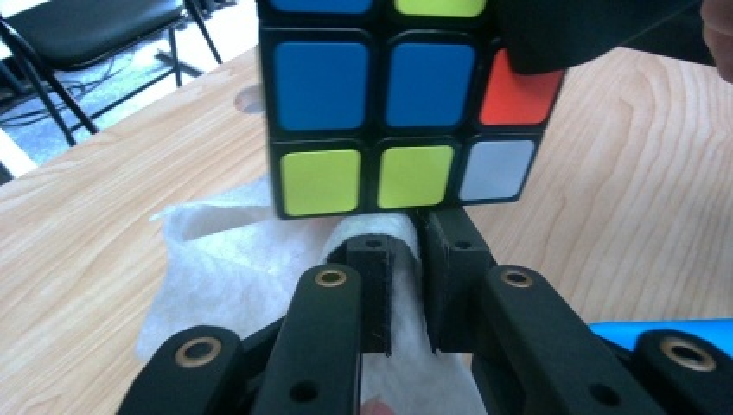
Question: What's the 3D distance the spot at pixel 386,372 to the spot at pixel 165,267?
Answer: 18.8 centimeters

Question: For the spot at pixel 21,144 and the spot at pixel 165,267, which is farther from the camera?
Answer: the spot at pixel 21,144

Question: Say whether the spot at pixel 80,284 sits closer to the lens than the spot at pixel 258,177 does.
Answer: yes

